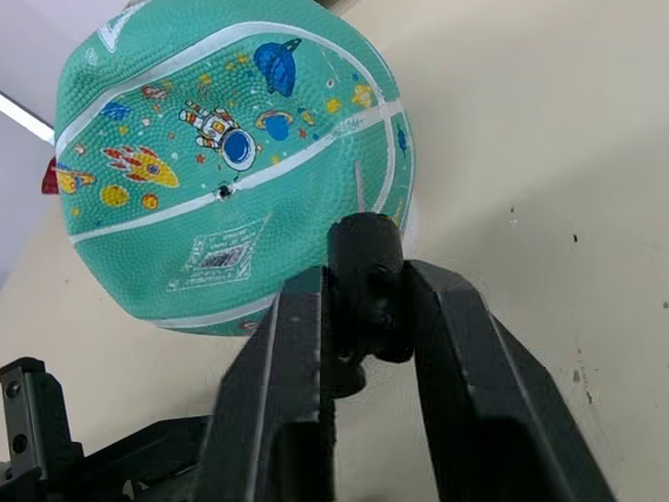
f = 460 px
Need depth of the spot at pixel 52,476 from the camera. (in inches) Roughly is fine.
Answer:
Roughly 6 inches.
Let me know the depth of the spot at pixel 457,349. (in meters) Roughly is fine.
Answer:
0.07 meters from the camera.
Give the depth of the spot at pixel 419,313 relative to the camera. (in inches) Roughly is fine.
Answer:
That's 3 inches.
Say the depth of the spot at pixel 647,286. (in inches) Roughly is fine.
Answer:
It's 6 inches away.
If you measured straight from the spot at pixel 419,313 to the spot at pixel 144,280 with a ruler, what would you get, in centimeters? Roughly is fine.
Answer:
Best guess: 16 centimeters.
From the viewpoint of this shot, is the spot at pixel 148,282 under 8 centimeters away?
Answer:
no
